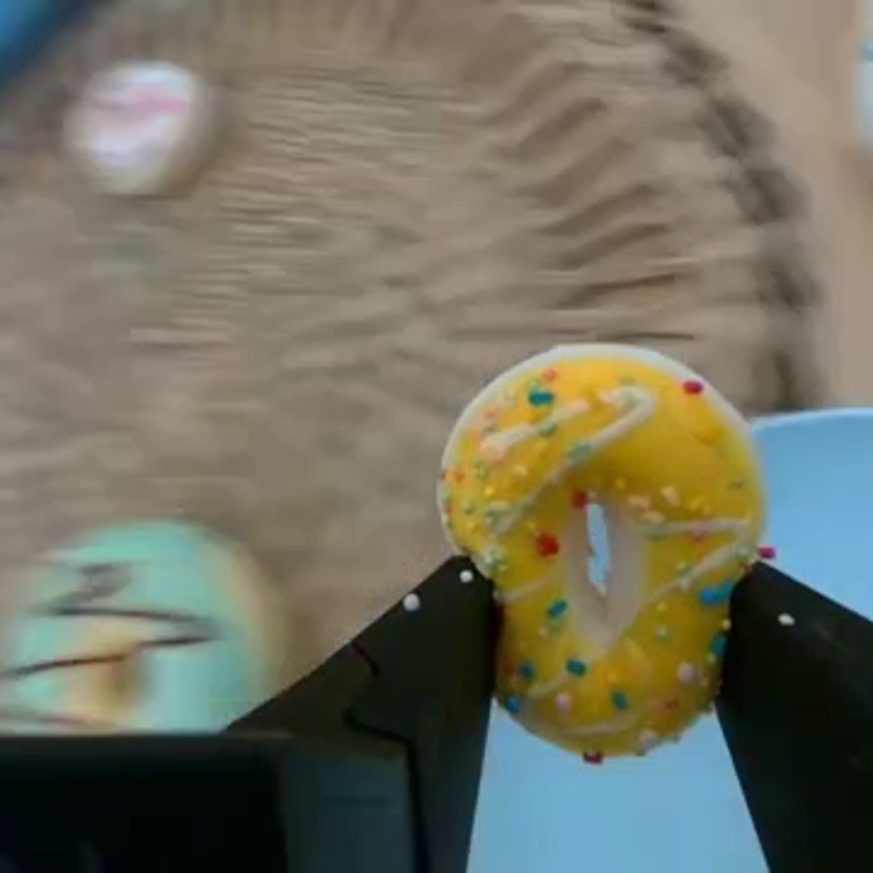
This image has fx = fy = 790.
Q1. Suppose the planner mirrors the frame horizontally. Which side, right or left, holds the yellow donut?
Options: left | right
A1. left

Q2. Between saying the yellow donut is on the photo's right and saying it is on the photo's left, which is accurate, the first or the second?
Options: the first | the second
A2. the first

